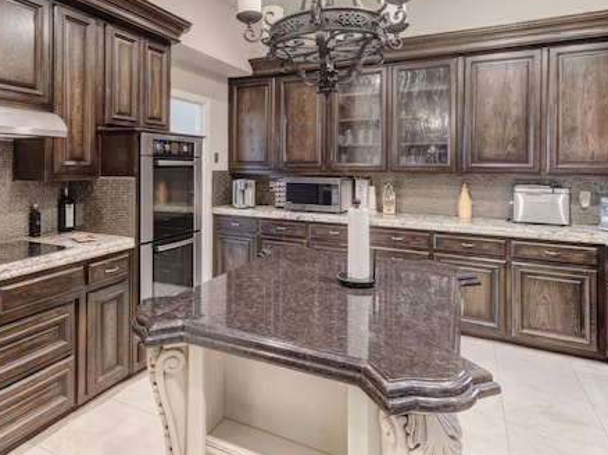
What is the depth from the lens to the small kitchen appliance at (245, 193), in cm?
459.0
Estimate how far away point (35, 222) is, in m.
2.76
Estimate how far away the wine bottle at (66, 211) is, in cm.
294.2
